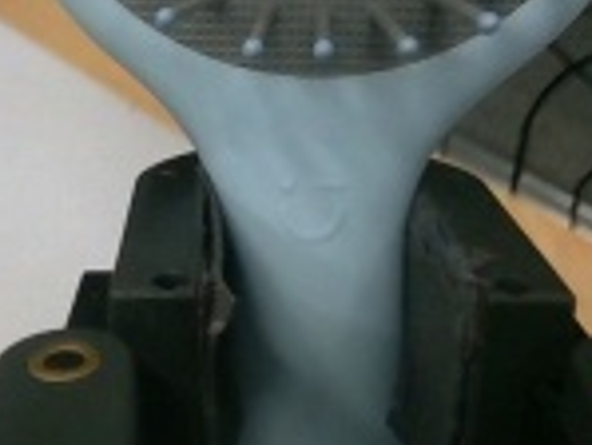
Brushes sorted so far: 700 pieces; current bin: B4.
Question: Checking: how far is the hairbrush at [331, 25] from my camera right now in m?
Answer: 0.083

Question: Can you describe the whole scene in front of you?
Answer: A light blue hairbrush is between my two dark gripper jaws, with its handle towards me and some of its ball-tipped bristles showing at the top. Behind it are a pale white surface, some orange-tan areas and, on the right, something grey with dark wire-like curves.

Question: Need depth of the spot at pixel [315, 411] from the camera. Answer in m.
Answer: 0.092

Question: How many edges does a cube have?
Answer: Twelve edges

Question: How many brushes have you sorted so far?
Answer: I have sorted 700 pieces so far.

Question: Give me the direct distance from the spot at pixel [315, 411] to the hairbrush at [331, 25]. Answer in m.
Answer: 0.040

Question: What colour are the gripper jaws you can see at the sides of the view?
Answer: The gripper jaws are black.

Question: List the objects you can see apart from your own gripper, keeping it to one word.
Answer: Hairbrush

